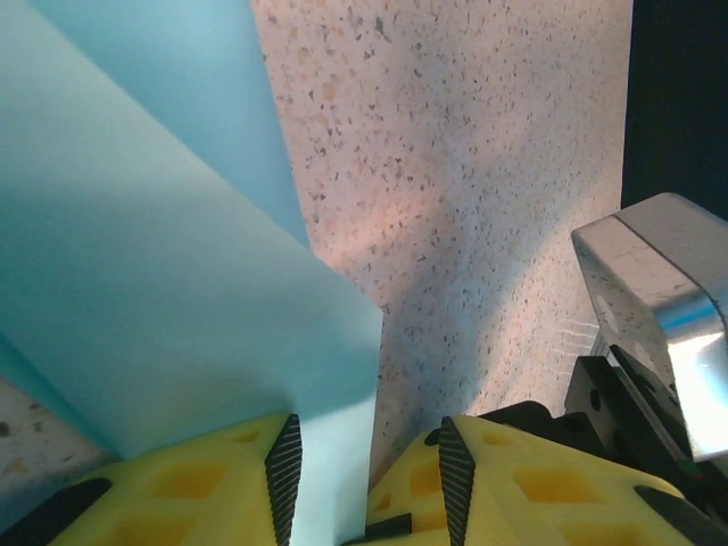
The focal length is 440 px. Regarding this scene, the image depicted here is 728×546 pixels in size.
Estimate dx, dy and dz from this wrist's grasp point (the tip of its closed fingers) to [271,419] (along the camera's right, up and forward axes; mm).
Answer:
(-19, 6, -9)

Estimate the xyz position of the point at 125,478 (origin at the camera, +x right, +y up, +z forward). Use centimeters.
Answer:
(-3.5, -3.0, 6.4)

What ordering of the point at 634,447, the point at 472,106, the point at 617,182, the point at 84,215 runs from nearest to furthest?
the point at 84,215, the point at 634,447, the point at 472,106, the point at 617,182

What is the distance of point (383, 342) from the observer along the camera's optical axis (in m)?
0.133

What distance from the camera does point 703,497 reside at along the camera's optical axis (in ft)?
0.354

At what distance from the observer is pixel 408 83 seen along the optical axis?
12.7cm

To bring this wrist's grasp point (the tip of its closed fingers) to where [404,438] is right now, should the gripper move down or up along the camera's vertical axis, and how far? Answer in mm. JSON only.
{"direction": "down", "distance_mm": 22}

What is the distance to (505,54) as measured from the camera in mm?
179

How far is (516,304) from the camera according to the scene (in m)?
0.228

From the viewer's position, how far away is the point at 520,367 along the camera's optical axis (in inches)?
9.71

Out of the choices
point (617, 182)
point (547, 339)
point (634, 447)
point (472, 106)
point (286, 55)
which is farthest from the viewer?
point (617, 182)

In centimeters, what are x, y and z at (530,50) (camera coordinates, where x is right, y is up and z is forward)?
(7.7, 10.2, 20.2)

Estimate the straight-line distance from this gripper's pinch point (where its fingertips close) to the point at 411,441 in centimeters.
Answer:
6.8

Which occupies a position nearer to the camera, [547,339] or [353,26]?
[353,26]

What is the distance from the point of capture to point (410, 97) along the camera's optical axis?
12.9 centimetres

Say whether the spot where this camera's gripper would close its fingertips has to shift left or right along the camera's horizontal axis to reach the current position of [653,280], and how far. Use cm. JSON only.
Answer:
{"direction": "right", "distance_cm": 5.3}

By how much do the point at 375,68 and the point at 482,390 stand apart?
14.9cm

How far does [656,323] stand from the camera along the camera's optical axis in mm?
80

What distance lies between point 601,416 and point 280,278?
4.23 inches

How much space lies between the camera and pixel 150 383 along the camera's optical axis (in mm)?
74

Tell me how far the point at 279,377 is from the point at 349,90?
7.0 centimetres

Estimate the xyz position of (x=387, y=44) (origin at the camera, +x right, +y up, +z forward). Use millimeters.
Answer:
(6, 60, 117)

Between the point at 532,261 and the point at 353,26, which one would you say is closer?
the point at 353,26

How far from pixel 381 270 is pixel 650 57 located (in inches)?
17.83

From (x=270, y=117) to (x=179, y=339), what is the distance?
0.154 ft

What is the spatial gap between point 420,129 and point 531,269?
5.41 inches

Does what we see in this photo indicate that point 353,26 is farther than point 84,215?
Yes
